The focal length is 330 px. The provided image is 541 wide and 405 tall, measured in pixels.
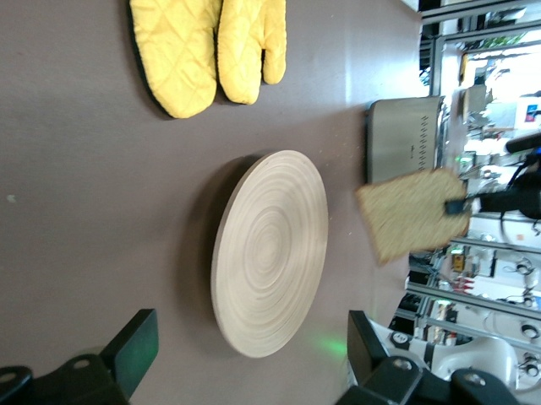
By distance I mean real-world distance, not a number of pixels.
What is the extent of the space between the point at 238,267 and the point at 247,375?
20.2 cm

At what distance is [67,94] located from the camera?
25.6 centimetres

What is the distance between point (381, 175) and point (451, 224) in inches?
14.32

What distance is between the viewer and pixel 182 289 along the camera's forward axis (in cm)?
37.9

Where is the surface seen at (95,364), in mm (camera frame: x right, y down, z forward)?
(-57, 51, 105)

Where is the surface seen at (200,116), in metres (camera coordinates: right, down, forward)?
(-0.083, -0.104, 0.375)

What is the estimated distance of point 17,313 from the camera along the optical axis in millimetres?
244

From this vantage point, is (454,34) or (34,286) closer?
(34,286)

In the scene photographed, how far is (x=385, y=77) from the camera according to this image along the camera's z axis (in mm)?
952

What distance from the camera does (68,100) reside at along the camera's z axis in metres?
0.257

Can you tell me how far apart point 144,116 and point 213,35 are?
12.4 centimetres

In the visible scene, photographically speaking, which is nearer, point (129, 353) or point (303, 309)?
point (129, 353)

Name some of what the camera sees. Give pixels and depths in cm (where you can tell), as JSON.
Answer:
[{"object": "toast", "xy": [415, 214]}, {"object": "plate", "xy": [270, 254], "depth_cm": 49.8}]

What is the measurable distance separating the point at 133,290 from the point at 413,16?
131.1 centimetres

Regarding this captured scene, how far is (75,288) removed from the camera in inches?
10.92

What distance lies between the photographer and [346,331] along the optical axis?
88.7 centimetres

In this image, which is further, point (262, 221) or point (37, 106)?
point (262, 221)

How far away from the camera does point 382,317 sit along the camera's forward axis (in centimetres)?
122.7
